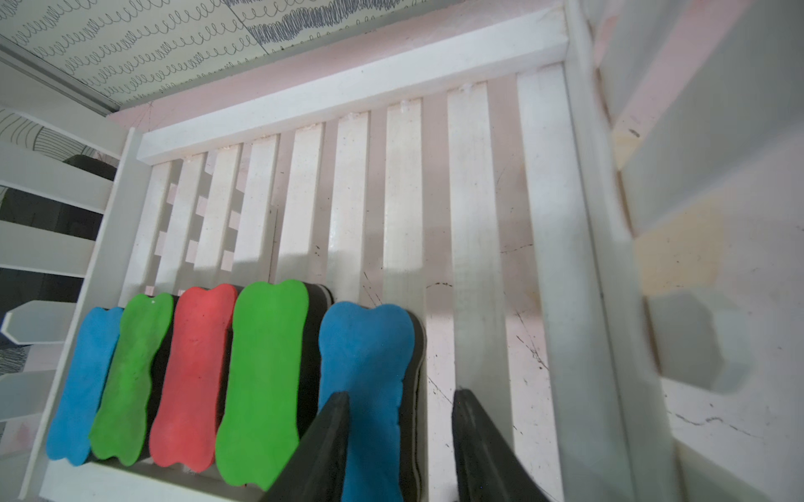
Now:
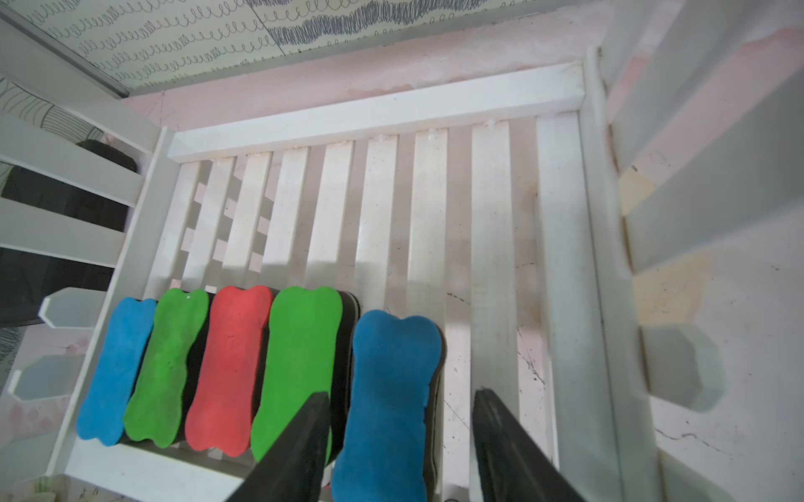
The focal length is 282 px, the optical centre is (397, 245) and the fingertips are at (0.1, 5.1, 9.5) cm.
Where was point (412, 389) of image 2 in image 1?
[384, 387]
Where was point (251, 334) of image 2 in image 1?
[214, 336]
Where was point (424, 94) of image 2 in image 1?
[393, 62]
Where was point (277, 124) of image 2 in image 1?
[243, 113]
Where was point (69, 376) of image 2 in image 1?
[41, 393]
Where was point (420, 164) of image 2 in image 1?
[393, 140]
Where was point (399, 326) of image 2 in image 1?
[368, 317]
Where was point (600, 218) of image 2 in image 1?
[593, 177]
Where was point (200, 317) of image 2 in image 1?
[165, 322]
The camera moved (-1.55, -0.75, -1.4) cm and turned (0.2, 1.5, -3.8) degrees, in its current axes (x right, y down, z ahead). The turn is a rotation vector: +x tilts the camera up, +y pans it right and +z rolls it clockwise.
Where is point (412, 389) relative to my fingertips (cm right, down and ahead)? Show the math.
Same point in image 1: (384, 387)
Lens distortion: small
With the camera's turn undone = (384, 387) rotated by (-0.2, -1.5, 3.8) degrees = (367, 387)
Shift in x = 367 - 412 = -45 px
Pixels from centre = 367 - 397 = -30 px
Depth = (focal length * move right - pixels from centre * move ahead) / shift = (282 * (-1.55) - (-30) * (-1.4)) / (-45) = (-437.1 - 42) / (-45) = -479.1 / (-45) = 10.6 cm
Right of the camera ~ 0.6 cm
Down from the camera ~ 5.1 cm
Offset = (right, down, depth) - fingertips = (0.6, 5.1, 10.6) - (0.1, 5.1, 9.5) = (0.5, 0.0, 1.1) cm
Between the fingers? maybe
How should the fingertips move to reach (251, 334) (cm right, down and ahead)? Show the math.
Same point in image 1: (214, 336)
Lens distortion: small
With the camera's turn undone = (214, 336) rotated by (-0.2, -1.5, 3.8) degrees = (197, 326)
Shift in x = 197 - 251 = -54 px
Pixels from centre = 197 - 397 = -200 px
Depth = (focal length * move right - pixels from centre * move ahead) / shift = (282 * (-1.55) - (-200) * (-1.4)) / (-54) = (-437.1 - 280) / (-54) = -717.1 / (-54) = 13.3 cm
Right of the camera ~ -6.9 cm
Down from the camera ~ 3.9 cm
Offset = (right, down, depth) - fingertips = (-6.9, 3.9, 13.3) - (0.1, 5.1, 9.5) = (-7.0, -1.2, 3.8) cm
Between the fingers? no
